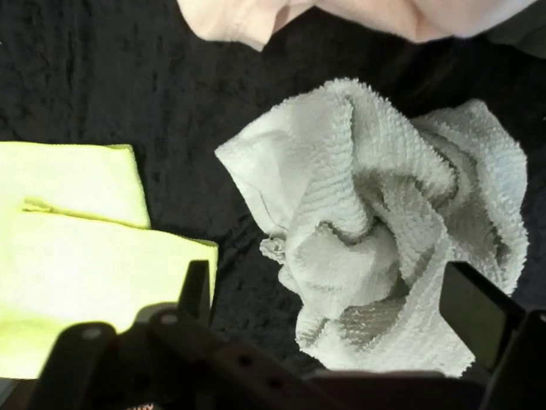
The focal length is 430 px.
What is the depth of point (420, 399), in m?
0.089
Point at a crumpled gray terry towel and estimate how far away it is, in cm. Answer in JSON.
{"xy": [367, 236], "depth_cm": 23.2}
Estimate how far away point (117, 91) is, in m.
0.290
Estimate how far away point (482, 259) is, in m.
0.212
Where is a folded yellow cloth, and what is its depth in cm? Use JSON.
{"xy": [54, 266], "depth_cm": 34.0}
